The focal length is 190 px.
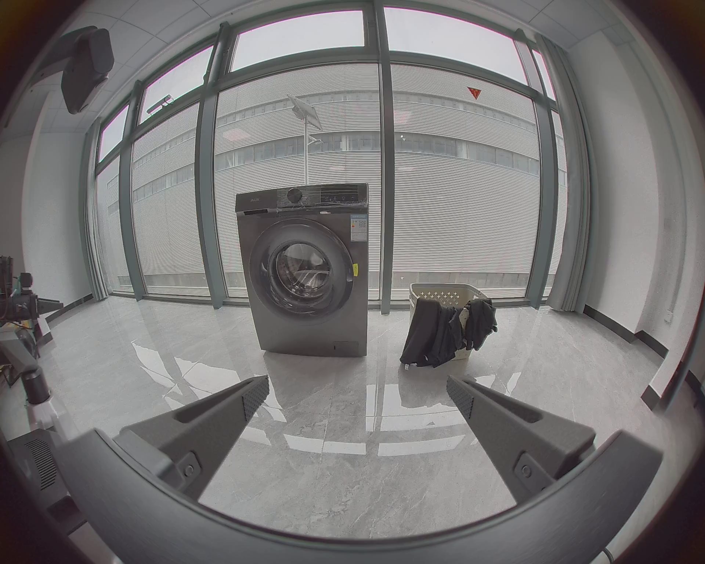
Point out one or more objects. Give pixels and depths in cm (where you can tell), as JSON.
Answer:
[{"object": "ribbed grey building", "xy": [462, 220], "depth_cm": 130.4}, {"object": "dark baseboard", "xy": [610, 324]}, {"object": "small red triangle sticker", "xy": [474, 92]}]

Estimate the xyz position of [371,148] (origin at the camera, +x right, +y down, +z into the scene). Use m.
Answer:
(0.127, -0.949, 1.177)

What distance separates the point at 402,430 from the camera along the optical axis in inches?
22.01

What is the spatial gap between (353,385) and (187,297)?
194.5 centimetres

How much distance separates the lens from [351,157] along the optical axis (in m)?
1.201

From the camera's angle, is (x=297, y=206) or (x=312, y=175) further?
(x=312, y=175)

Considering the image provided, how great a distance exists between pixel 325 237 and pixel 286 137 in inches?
42.18

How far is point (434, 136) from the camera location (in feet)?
3.589

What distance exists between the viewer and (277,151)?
1.198 meters

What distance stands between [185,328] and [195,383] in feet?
2.250

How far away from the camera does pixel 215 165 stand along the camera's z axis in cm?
123.6

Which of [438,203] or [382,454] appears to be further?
[438,203]

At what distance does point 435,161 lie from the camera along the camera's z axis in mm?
1166

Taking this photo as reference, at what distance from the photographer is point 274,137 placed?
1.161 meters

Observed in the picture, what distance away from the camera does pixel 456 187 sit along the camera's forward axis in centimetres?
122.3

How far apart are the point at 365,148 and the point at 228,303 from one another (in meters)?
1.707

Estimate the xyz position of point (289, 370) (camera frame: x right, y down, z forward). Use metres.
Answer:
(-0.310, 0.429, 0.858)

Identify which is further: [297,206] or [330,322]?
[330,322]
